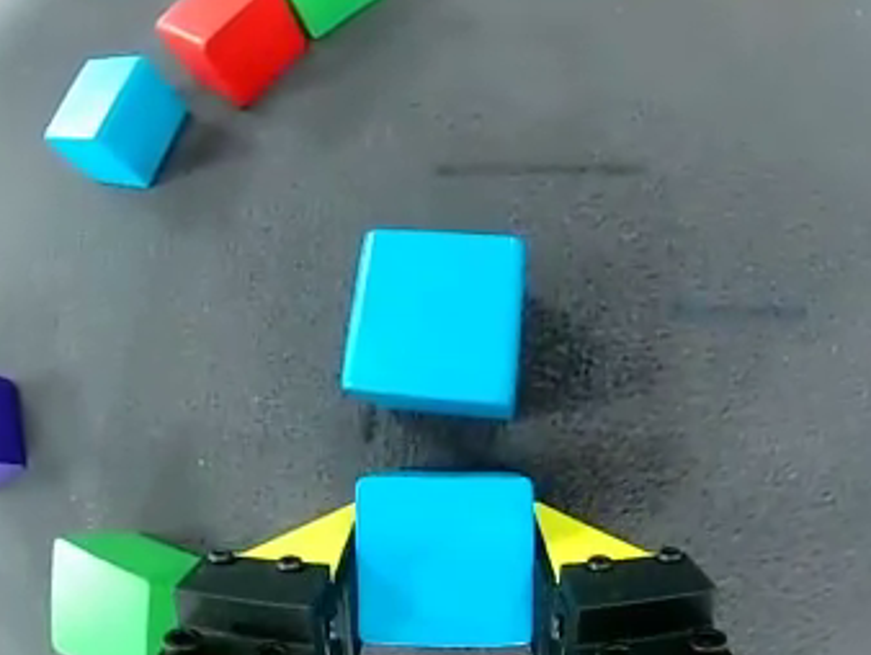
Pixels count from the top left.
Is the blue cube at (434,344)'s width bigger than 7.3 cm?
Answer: No
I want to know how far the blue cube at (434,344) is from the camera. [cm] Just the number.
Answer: 9.2
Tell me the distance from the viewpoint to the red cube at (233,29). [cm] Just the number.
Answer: 12.8
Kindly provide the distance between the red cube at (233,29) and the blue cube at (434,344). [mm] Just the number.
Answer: 110
